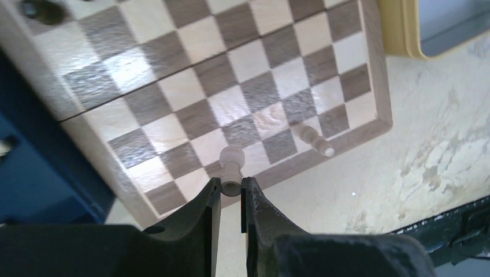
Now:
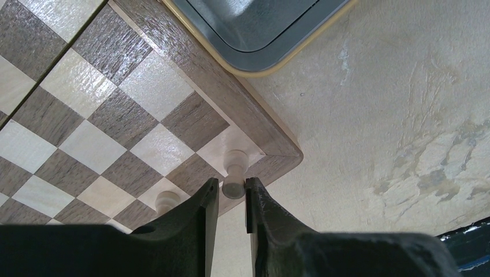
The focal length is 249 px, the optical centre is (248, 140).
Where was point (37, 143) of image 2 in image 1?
[260, 61]
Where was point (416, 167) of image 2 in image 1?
[426, 160]
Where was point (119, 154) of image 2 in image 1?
[302, 88]
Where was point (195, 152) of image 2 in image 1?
[344, 103]
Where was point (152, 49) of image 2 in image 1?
[361, 30]
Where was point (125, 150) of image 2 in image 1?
[307, 86]
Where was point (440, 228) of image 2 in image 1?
[423, 213]
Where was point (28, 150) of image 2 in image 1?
[250, 64]
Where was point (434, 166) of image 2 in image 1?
[434, 162]
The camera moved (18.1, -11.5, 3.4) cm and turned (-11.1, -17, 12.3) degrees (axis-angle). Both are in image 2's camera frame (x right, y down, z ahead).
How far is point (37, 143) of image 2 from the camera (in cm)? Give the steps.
In image 1: (260, 61)
Lens distortion: small
Corrected for the turn = (260, 61) rotated by (11.1, 17, -12.3) degrees = (316, -12)
Disparity in x = 316 - 37 = 279 px
Pixels from centre = 316 - 248 = 68 px
Depth = (focal length × move right - pixels from centre × move ahead) / disparity = (249 × 18.1 - 68 × 3.4) / 279 = (4506.9 - 231.2) / 279 = 4275.7 / 279 = 15.3 cm
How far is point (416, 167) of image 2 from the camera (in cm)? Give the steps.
In image 1: (426, 160)
Lens distortion: small
Corrected for the turn = (426, 160) rotated by (11.1, 17, -12.3) degrees = (574, 47)
Disparity in x = 574 - 416 = 158 px
Pixels from centre = 574 - 248 = 326 px
Depth = (focal length × move right - pixels from centre × move ahead) / disparity = (249 × 18.1 - 326 × 3.4) / 158 = (4506.9 - 1108.4) / 158 = 3398.5 / 158 = 21.5 cm
